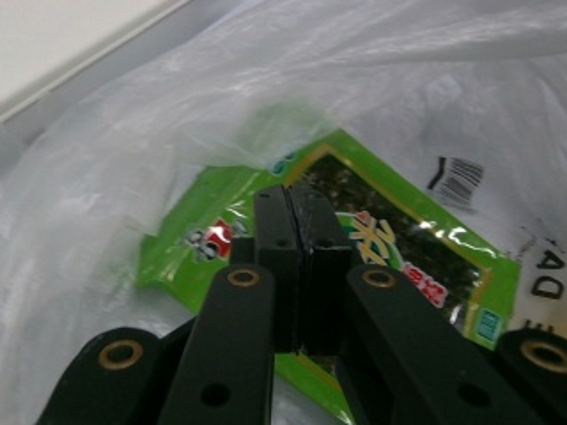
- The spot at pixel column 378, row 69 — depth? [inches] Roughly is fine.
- 9 inches.
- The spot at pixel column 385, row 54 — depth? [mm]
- 245 millimetres.
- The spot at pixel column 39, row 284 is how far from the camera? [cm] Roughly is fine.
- 13 centimetres.
